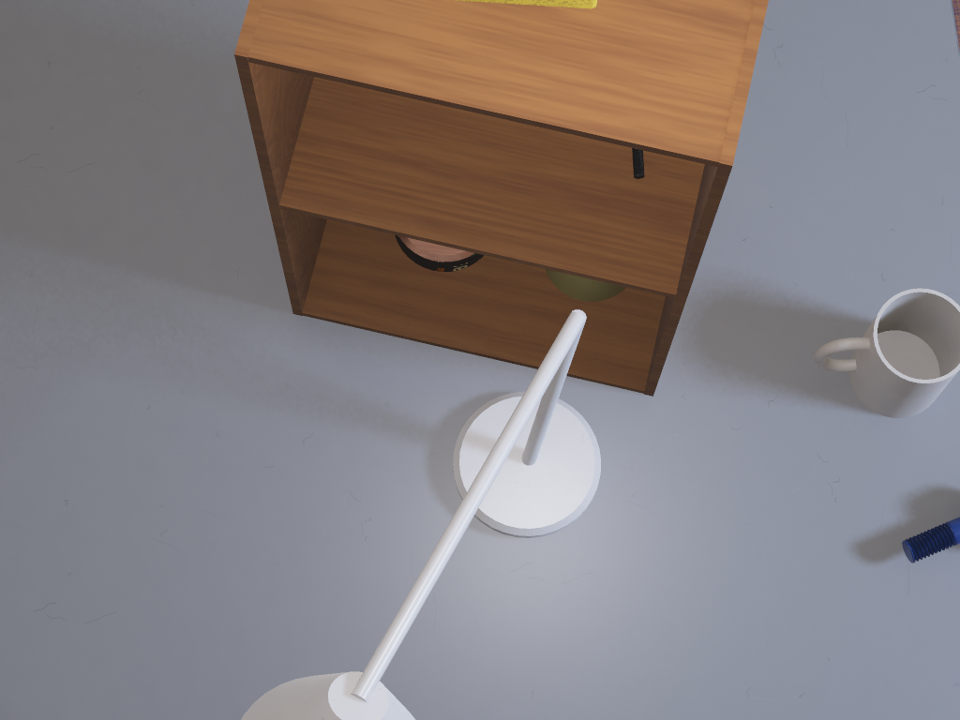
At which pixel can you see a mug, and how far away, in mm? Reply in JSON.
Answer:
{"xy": [908, 347], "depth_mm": 1865}

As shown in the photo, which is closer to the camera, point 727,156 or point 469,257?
point 727,156

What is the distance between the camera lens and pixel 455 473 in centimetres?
182.2

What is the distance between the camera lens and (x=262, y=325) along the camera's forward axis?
1866mm

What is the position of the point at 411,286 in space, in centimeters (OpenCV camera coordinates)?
(-5.6, -6.0, 186.8)

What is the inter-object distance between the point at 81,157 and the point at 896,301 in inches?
26.52

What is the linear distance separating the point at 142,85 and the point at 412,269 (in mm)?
278

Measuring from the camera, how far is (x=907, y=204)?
1.901 m

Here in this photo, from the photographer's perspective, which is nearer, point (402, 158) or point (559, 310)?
point (402, 158)

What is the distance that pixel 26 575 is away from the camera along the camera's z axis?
5.937 ft

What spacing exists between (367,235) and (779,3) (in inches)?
15.94

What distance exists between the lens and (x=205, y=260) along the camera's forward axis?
6.169ft

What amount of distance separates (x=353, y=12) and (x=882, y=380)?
610 mm

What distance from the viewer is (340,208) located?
5.272 ft

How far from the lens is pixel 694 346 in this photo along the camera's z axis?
186.7 centimetres

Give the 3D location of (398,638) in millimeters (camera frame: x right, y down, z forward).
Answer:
(-53, 181, 1499)

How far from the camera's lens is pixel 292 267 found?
1.747 m
